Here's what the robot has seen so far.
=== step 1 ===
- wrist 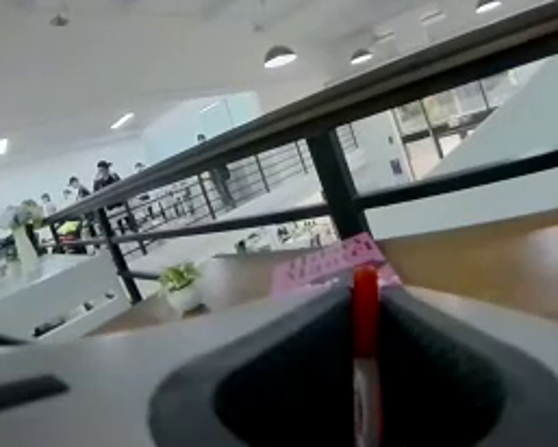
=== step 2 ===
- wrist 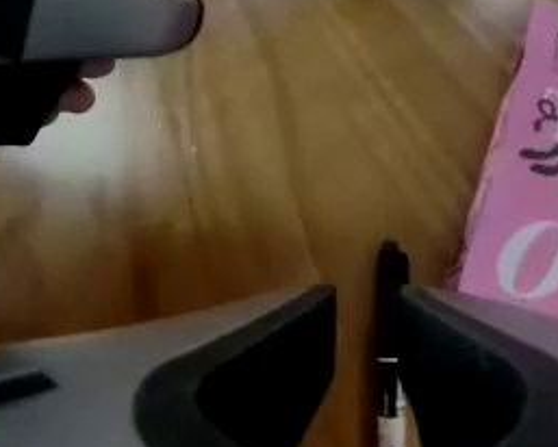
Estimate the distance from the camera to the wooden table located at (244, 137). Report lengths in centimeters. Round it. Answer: 19
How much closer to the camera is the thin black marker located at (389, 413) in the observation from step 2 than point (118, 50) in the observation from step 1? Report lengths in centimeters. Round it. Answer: 396
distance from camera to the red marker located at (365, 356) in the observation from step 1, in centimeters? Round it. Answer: 11
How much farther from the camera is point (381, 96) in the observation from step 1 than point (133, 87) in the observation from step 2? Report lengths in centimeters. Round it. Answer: 29
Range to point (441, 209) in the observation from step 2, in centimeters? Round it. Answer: 15
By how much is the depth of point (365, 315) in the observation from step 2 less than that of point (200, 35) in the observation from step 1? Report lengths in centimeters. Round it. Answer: 450
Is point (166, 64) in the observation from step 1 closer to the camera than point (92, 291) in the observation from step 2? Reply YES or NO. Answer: NO
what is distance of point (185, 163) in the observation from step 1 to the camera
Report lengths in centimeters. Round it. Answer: 94
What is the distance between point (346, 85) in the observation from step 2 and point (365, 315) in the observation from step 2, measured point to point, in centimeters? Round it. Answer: 13
